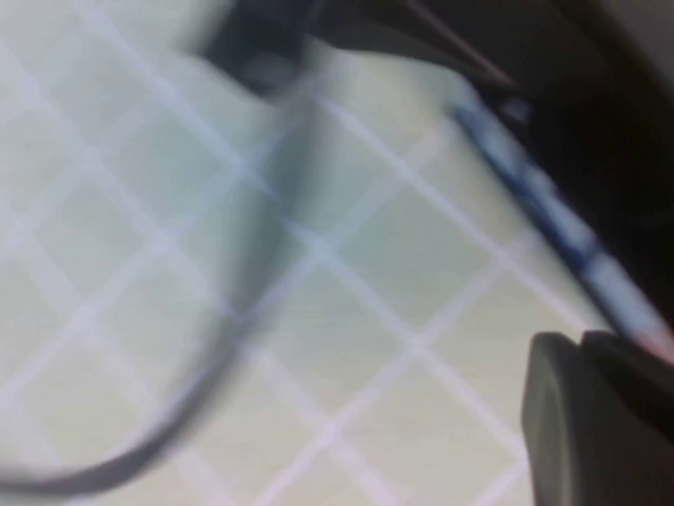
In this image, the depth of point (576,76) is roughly 17.4 cm.
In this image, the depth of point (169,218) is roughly 24.5 cm.
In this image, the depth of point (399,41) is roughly 16.2 cm.
